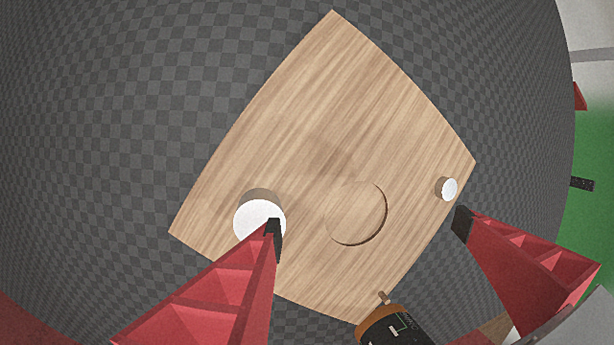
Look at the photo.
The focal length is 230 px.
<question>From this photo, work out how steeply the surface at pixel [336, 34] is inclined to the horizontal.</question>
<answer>0°</answer>
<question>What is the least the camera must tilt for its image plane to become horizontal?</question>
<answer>14°</answer>
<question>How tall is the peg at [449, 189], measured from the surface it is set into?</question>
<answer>0.01m</answer>
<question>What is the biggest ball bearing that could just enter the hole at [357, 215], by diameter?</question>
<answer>0.05m</answer>
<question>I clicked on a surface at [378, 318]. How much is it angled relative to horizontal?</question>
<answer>89°</answer>
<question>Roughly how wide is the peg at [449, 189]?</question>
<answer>0.02m</answer>
